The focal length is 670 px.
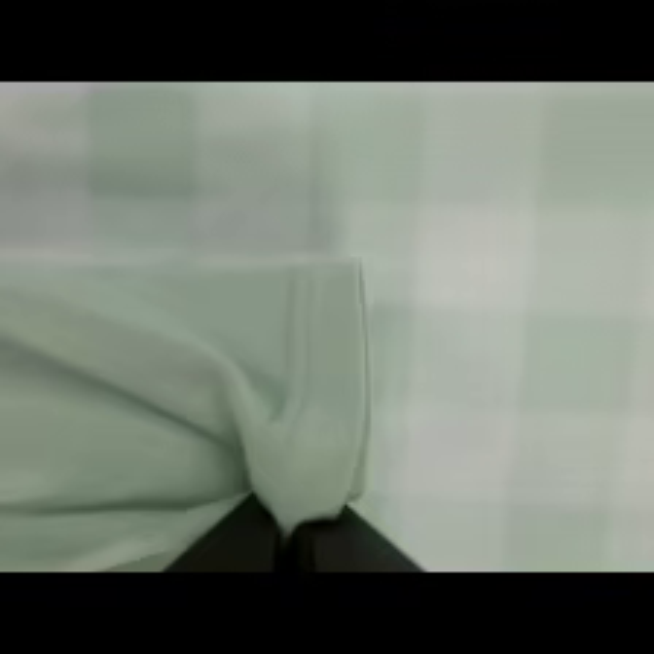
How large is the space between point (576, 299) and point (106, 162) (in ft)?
0.570

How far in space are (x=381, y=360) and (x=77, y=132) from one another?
0.135 metres

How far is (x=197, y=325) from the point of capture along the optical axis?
23.9 cm

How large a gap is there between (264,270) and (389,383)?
6.3 cm

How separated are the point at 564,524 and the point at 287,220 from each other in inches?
6.20

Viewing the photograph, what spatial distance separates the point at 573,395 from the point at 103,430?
17.3cm

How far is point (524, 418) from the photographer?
0.820 ft

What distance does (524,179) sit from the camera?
9.08 inches

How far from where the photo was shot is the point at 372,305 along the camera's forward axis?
24.3 centimetres

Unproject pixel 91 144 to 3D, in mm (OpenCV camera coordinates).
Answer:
(-68, -78, 237)

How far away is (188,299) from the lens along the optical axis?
0.240 metres

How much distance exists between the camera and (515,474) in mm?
256

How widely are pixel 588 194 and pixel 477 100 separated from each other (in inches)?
1.96

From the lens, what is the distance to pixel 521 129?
0.228m

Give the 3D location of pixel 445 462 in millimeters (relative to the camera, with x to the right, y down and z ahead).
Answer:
(62, 38, 256)

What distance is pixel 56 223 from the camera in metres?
0.244

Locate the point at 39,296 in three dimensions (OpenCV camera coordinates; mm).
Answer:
(-86, -24, 235)

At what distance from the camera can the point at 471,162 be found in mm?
230
